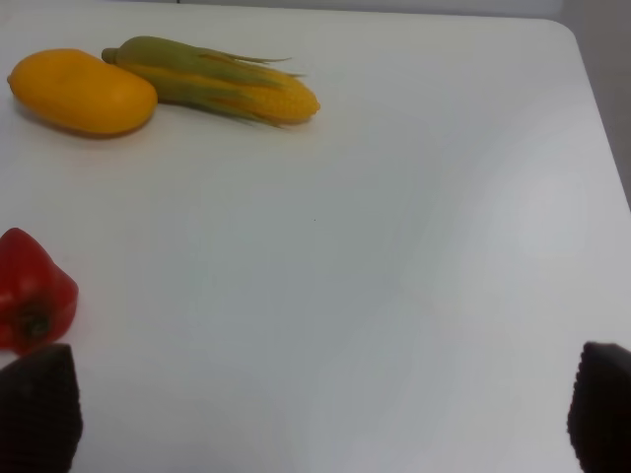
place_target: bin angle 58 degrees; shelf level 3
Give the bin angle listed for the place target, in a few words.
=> 58 degrees
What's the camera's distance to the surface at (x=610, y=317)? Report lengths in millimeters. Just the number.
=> 385
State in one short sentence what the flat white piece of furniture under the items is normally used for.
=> It is a table, normally used for putting things on.
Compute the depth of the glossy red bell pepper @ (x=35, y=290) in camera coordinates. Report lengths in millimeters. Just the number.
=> 346
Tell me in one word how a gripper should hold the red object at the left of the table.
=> Gently
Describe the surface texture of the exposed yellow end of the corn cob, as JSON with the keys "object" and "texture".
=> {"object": "corn cob", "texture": "bumpy rows of kernels"}
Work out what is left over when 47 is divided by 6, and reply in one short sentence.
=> The remainder is 5.
